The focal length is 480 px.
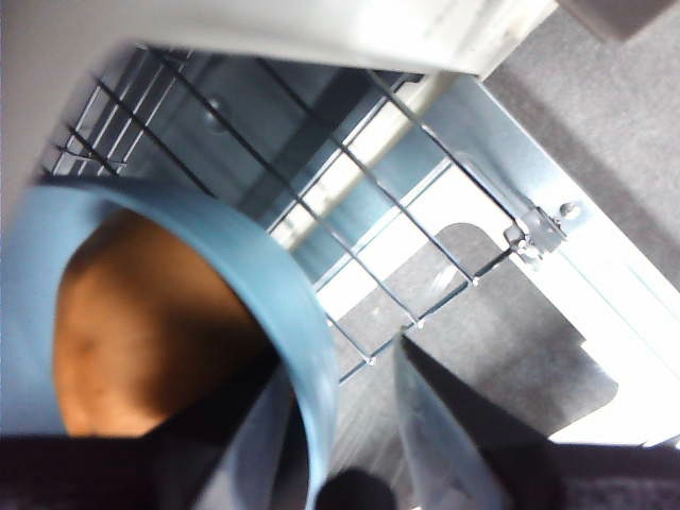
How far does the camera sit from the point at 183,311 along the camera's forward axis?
11.0 cm

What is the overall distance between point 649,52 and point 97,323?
20.3 cm

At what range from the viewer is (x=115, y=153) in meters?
0.246

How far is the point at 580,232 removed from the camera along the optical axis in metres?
0.196

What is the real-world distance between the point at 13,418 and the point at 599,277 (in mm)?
222

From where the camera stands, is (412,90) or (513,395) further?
(513,395)

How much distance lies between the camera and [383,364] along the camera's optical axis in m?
0.258

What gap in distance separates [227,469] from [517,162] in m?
0.141

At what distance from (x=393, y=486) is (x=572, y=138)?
20.8 centimetres

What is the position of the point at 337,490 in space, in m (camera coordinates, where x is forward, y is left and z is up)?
(0.071, 0.002, -0.035)

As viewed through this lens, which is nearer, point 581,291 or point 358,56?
point 358,56

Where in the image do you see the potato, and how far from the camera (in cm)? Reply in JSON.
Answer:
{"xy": [139, 320], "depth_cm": 11.0}

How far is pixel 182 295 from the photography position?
110mm

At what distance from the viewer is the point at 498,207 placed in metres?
0.183

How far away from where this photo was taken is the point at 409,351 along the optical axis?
11.7 centimetres

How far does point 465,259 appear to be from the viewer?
0.224 meters

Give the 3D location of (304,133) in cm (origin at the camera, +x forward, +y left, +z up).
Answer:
(20.3, 1.9, 5.1)

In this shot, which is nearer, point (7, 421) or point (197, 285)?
point (197, 285)
